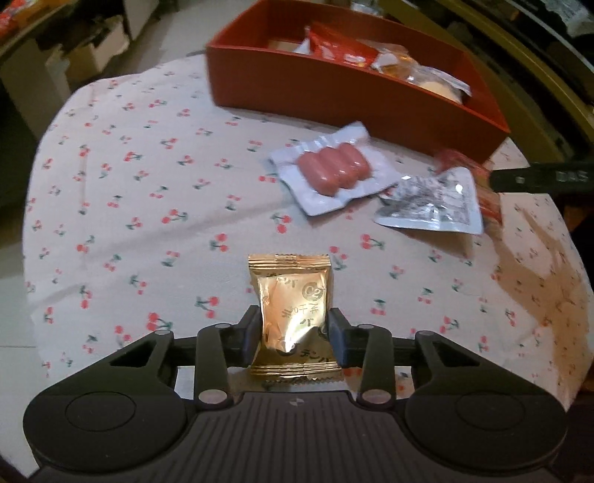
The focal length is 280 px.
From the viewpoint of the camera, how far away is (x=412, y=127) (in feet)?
0.721

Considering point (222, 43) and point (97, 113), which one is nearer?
point (222, 43)

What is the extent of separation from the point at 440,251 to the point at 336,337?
5.38 inches

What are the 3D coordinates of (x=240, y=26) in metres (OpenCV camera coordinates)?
(-0.060, -0.231, 0.212)

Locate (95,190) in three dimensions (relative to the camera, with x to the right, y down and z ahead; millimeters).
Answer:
(-172, -51, 184)

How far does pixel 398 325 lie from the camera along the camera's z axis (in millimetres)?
176

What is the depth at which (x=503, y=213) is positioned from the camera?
0.234 m

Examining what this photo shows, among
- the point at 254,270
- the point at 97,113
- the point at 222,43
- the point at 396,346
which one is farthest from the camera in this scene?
the point at 97,113

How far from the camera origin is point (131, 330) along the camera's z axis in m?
0.150

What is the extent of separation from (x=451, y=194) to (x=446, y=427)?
0.632ft

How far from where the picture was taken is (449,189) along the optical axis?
0.196m

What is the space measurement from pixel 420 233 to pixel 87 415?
228mm

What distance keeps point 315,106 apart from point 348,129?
1.43 inches

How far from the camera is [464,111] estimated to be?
0.607ft

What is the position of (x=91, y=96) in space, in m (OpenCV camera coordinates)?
(-0.241, -0.180, 0.218)

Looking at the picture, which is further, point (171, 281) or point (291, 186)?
point (291, 186)

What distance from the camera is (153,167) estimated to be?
0.200 meters

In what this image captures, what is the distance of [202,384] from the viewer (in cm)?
6.3

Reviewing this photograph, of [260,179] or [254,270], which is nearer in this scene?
[254,270]

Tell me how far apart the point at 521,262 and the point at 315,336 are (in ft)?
0.753

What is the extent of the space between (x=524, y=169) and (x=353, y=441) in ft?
0.682

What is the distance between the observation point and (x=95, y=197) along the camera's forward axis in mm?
182

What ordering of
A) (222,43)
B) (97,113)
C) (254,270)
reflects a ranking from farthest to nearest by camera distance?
(97,113) → (222,43) → (254,270)
